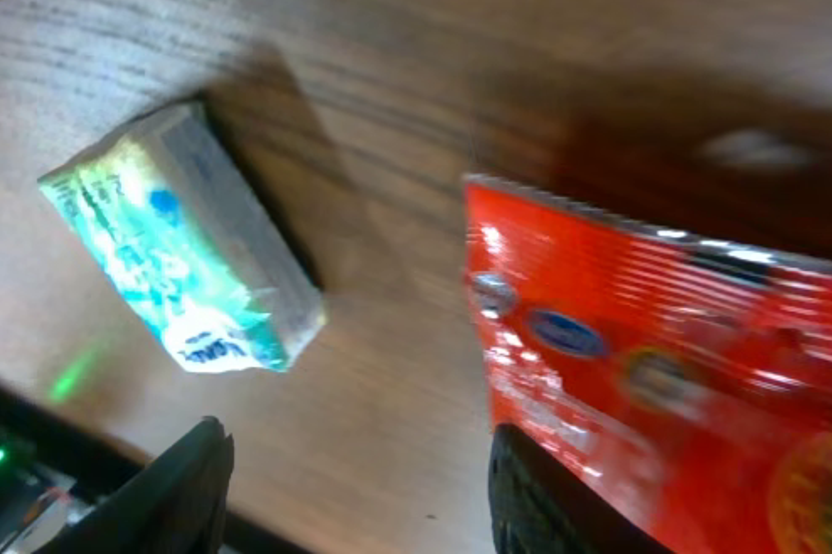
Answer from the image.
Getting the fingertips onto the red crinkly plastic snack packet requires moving 6 centimetres to the right, 2 centimetres up and 1 centimetre forward.
